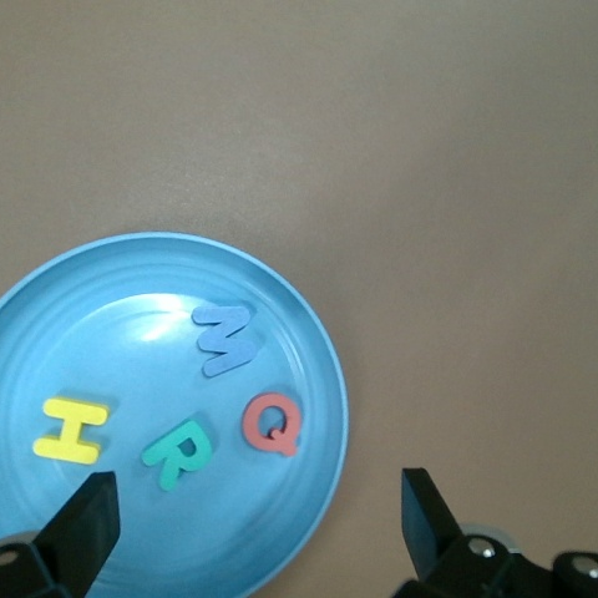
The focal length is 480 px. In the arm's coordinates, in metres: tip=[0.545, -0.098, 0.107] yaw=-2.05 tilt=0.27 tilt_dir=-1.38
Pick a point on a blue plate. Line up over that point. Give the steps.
Blue plate: at (104, 327)
Going straight down, the gripper lands at: (230, 417)
Error right in the image ≈ -0.067 m
Error up in the image ≈ 0.052 m
Image right, in the arm's axes = (cos(yaw), sin(yaw)) = (cos(-2.05), sin(-2.05)) = (-0.461, -0.887)
Image up, in the arm's axes = (-sin(yaw), cos(yaw)) = (0.887, -0.461)
Move = error right × image right + error up × image up = -0.067 × (-0.461, -0.887) + 0.052 × (0.887, -0.461) = (0.077, 0.035) m
Target = tip + move = (0.545, -0.098) + (0.077, 0.035) = (0.622, -0.063) m
Length of the move = √(0.077² + 0.035²) = 0.085 m
Lined up to begin with (within 0.02 m)? 0.085 ≥ 0.02, so no
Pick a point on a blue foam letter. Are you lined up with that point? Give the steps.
Blue foam letter: at (238, 351)
Going straight down, the gripper lands at: (230, 417)
Error right in the image ≈ 0.004 m
Error up in the image ≈ 0.037 m
Image right, in the arm's axes = (cos(yaw), sin(yaw)) = (cos(-2.05), sin(-2.05)) = (-0.461, -0.887)
Image up, in the arm's axes = (-sin(yaw), cos(yaw)) = (0.887, -0.461)
Move = error right × image right + error up × image up = 0.004 × (-0.461, -0.887) + 0.037 × (0.887, -0.461) = (0.031, -0.021) m
Target = tip + move = (0.545, -0.098) + (0.031, -0.021) = (0.576, -0.119) m
Length of the move = √(0.031² + (-0.021)²) = 0.037 m
Lined up (within 0.02 m)? 0.037 ≥ 0.02, so no
